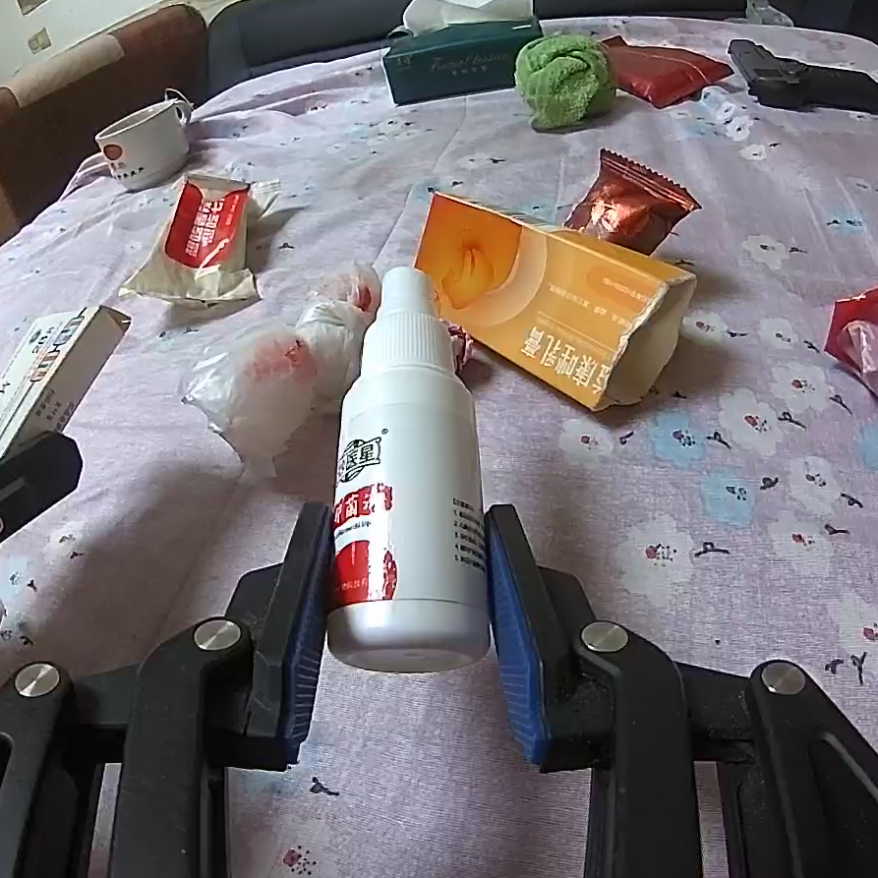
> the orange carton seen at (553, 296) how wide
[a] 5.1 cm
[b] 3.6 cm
[a]
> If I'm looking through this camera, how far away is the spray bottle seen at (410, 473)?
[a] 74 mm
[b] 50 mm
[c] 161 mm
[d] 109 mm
[d]
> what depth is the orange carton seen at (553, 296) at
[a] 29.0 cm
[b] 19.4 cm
[b]
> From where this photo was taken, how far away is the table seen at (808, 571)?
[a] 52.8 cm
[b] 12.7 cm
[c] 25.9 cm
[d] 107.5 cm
[b]
